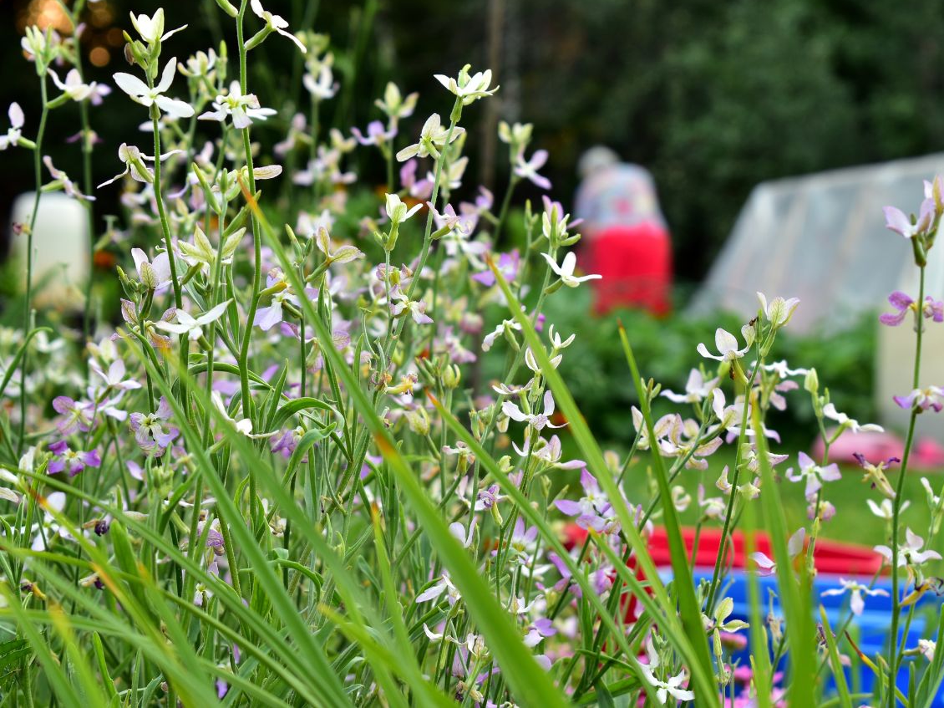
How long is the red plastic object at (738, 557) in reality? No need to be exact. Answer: Approx. 0.5 m
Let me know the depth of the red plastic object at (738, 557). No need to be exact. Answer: Approx. 2.8 m
